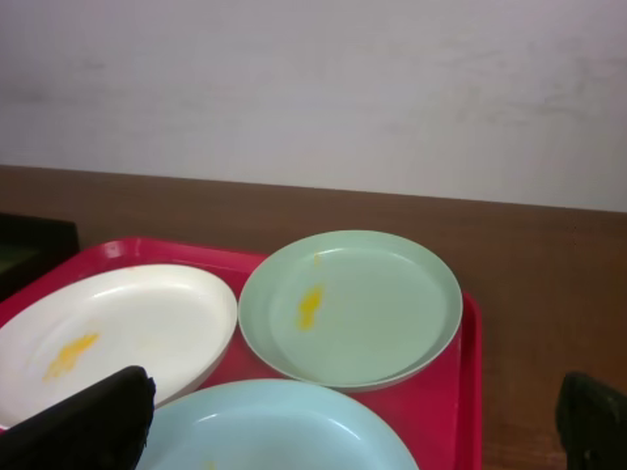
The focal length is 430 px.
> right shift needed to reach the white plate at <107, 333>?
no
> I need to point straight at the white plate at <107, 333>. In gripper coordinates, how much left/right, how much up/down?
0.208 m left; 0.153 m down
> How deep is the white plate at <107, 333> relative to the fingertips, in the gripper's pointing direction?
roughly 0.216 m
